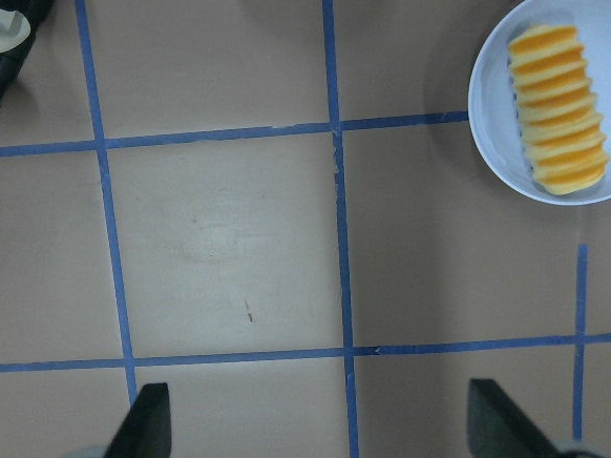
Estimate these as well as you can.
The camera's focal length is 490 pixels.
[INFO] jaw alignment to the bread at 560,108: Right 23.4 centimetres, up 12.1 centimetres
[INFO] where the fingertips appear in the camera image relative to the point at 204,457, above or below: Above
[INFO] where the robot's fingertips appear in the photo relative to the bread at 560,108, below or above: Below
